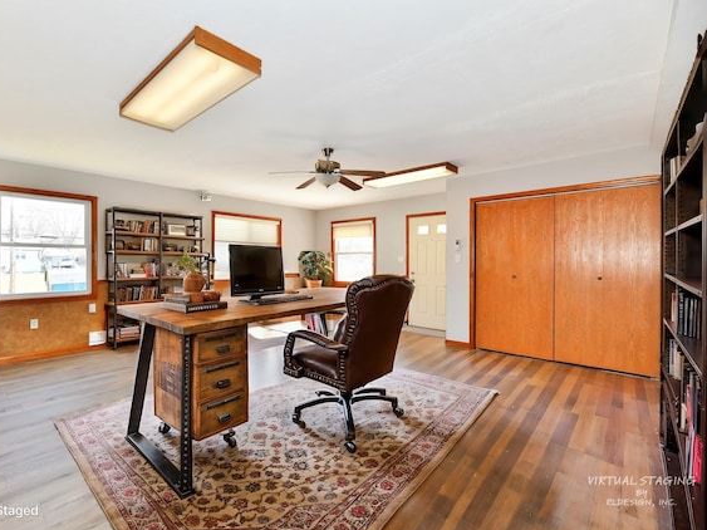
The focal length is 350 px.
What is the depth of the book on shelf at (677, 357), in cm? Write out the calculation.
Opposite edges: (675, 340), (675, 379)
True size: about 22.9 cm
Size in the image = 379 - 340 = 39 px
Distance = focal length * true size / size in the image = 350 * 22.9 / 39 = 205.5 cm
